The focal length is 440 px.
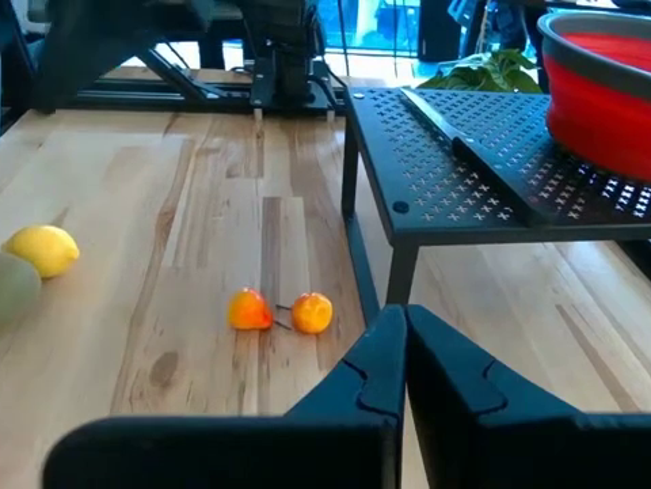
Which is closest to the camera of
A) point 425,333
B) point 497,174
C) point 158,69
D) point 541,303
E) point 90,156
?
point 425,333

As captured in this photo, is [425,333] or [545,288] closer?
[425,333]

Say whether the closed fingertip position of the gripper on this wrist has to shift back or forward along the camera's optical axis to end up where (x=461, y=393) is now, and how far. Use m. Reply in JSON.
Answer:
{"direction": "back", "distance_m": 0.046}

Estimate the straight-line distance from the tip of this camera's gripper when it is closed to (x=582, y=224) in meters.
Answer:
0.200

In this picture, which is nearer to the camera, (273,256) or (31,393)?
(31,393)

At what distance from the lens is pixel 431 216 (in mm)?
254

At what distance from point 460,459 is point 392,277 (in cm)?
20.7

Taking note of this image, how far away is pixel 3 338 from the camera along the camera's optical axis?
343 mm

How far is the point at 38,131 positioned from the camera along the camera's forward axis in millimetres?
591

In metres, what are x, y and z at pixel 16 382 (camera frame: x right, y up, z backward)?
(-0.207, -0.093, -0.316)

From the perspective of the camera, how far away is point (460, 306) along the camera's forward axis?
0.383m

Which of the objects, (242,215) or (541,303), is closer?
(541,303)

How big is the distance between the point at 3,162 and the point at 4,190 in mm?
63

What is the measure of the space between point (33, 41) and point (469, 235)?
65.2 centimetres

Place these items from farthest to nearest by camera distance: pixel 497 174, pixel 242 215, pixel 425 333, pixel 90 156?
pixel 90 156 → pixel 242 215 → pixel 497 174 → pixel 425 333

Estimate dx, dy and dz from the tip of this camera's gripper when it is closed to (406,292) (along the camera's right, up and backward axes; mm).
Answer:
(30, -12, -167)

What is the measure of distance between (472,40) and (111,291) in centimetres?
261.4

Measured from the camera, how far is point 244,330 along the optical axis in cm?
35.5

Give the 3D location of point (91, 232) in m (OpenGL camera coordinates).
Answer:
(-0.222, 0.011, -0.441)

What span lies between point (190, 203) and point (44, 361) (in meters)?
0.210

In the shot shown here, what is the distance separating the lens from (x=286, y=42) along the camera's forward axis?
608 millimetres

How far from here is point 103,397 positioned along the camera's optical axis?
0.308 metres

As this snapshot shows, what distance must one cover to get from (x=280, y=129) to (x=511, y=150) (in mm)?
381

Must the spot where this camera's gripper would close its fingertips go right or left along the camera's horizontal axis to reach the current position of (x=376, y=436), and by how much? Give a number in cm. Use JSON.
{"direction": "left", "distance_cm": 1.7}

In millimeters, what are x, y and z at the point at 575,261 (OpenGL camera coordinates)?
(264, -18, -439)

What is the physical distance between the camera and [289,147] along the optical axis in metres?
0.593

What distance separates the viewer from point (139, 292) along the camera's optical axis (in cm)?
38.3
